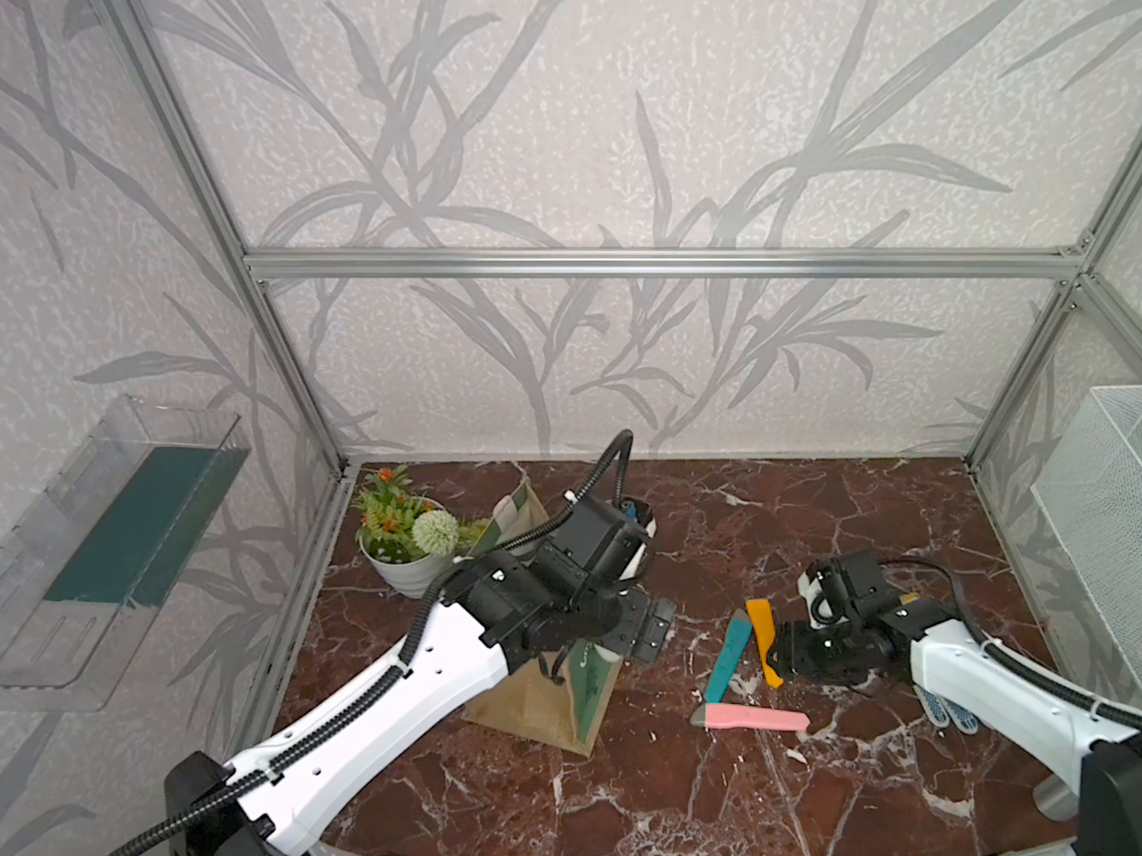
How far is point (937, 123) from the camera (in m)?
0.846
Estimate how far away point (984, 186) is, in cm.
90.3
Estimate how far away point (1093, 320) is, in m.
0.941
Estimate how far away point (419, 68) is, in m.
0.797
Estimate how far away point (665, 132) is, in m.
0.849
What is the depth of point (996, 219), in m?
0.936
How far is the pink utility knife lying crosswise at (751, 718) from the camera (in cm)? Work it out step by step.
Real size ≈ 15.4 cm
Opposite edges: (694, 713), (808, 722)
Size in the image = sqrt((808 - 694)^2 + (722 - 713)^2) = 114 px
Focal length ≈ 670 px
Distance from the camera = focal length * real size / size in the image = 670 * 15.4 / 114 = 90.5 cm
